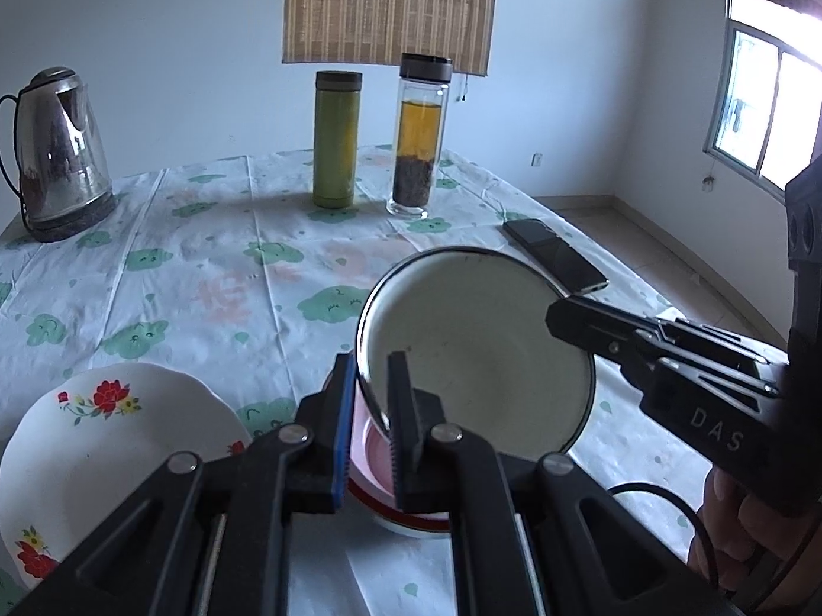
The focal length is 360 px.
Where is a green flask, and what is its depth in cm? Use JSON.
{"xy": [336, 137], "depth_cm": 44.0}
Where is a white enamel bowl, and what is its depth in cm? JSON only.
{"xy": [477, 358], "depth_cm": 17.1}
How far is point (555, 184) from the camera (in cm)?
250.8
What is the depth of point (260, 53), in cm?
139.6
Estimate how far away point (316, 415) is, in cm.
8.8
